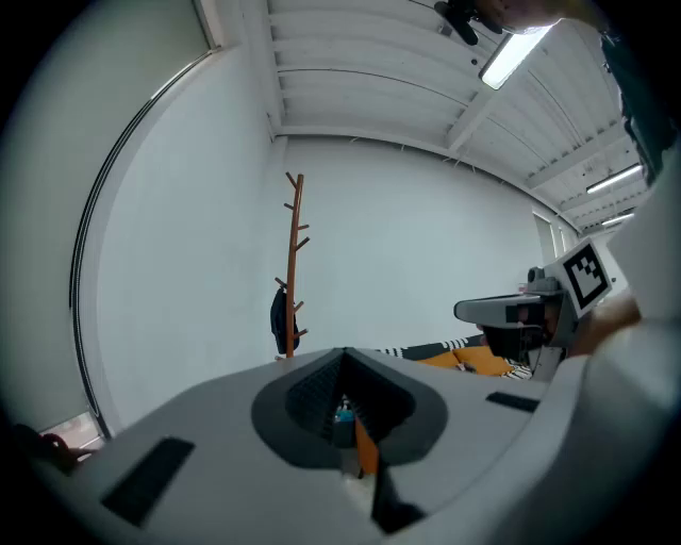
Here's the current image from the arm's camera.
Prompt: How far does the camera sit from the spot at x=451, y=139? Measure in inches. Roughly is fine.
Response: 51 in

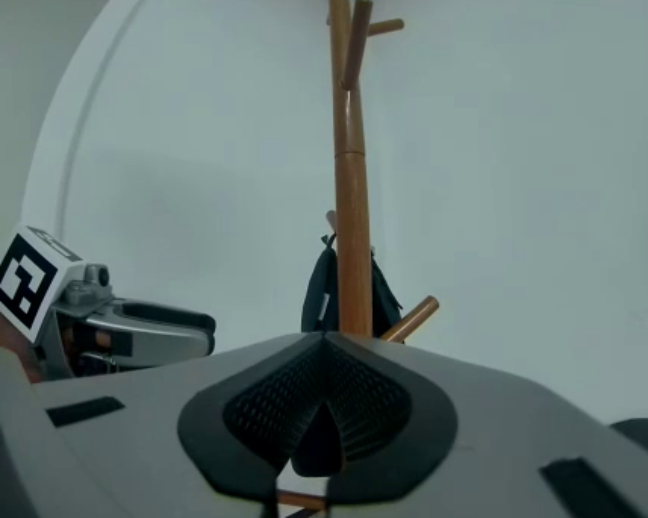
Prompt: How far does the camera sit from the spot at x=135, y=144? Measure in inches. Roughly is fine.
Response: 16 in

